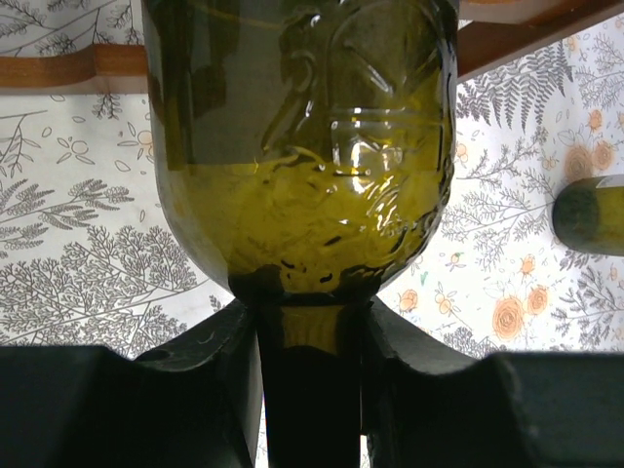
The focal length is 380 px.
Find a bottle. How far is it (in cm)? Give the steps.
Location: (588, 219)
Opposite edges: (588, 178), (588, 253)
Apparent span = 253 − 178 = 75 px
Physical span ≈ 7.0 cm
Depth = focal length × physical span ÷ apparent span = 380 × 7.0 ÷ 75 = 35.5 cm
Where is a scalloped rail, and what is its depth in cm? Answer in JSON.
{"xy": [556, 19], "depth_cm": 17.6}
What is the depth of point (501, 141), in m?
0.343
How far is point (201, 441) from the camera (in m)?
0.064
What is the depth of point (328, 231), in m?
0.081
